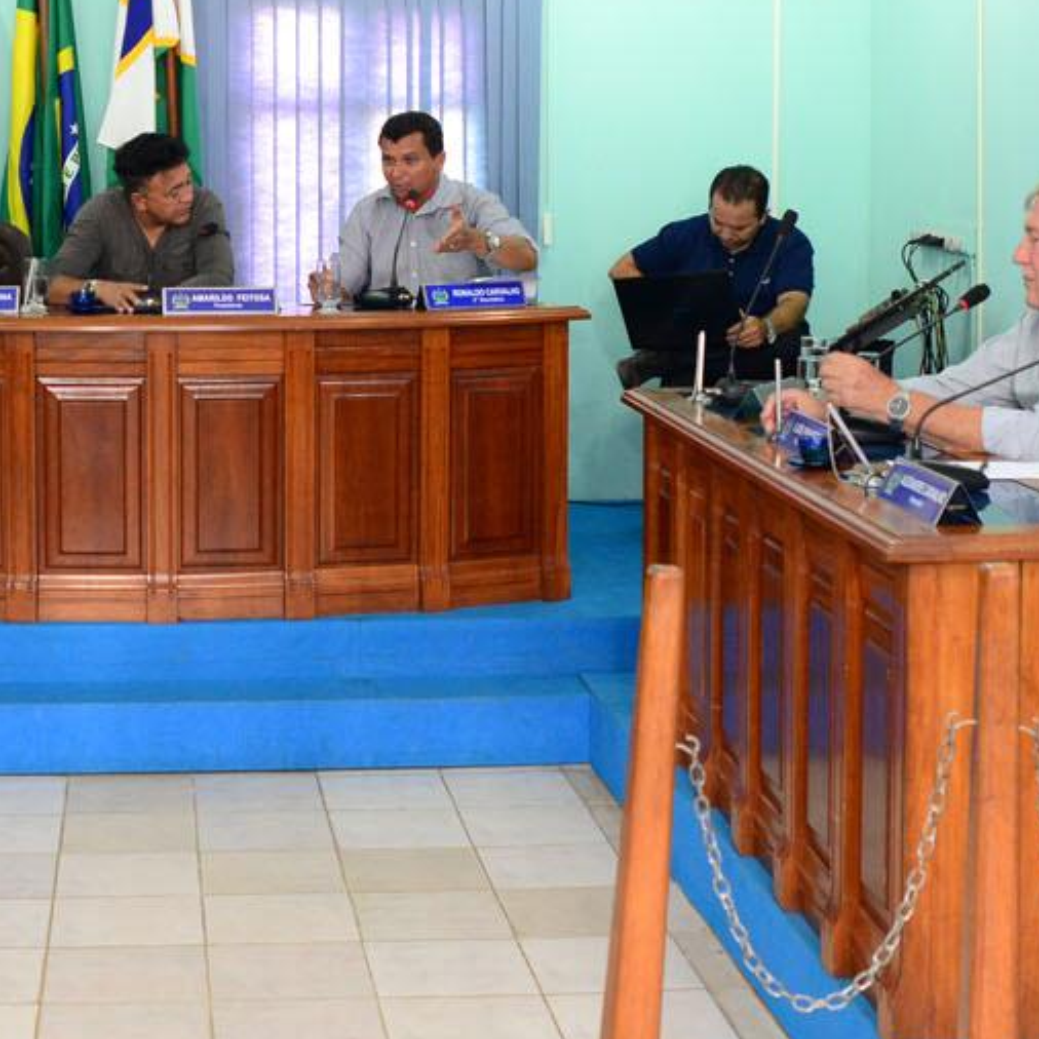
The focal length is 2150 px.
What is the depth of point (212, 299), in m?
5.992
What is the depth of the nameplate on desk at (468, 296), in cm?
593.4
